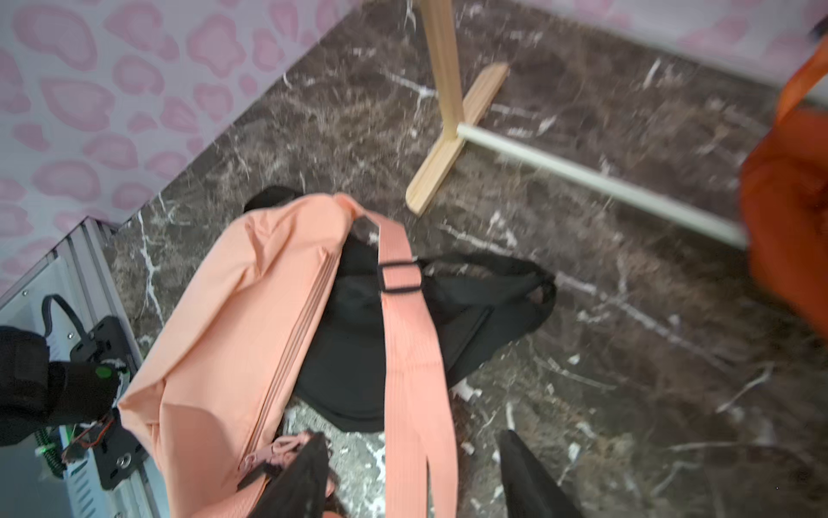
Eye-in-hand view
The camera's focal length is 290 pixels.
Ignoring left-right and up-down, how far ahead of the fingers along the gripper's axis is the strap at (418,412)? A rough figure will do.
approximately 11 centimeters

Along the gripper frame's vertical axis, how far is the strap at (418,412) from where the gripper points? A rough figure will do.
down: 14 centimeters

